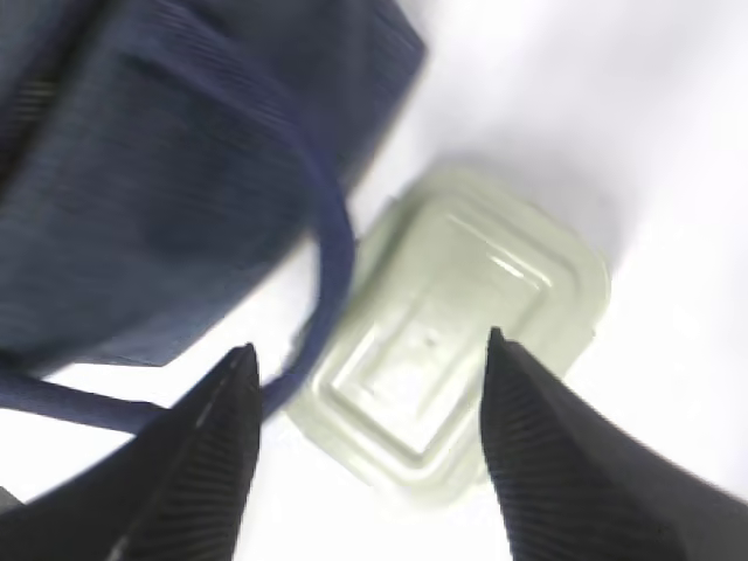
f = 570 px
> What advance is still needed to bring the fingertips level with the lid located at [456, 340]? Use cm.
11.0 cm
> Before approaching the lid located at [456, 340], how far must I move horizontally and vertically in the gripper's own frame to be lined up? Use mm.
Right 39 mm, down 61 mm
